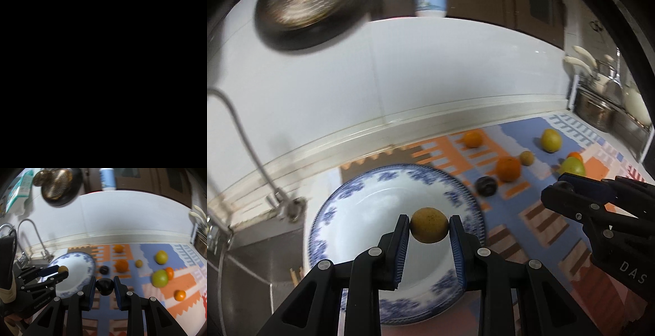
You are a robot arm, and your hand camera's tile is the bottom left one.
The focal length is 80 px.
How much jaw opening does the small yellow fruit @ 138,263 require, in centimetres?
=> 2.5 cm
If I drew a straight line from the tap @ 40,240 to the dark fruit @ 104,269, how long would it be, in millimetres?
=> 333 mm
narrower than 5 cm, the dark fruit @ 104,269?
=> yes
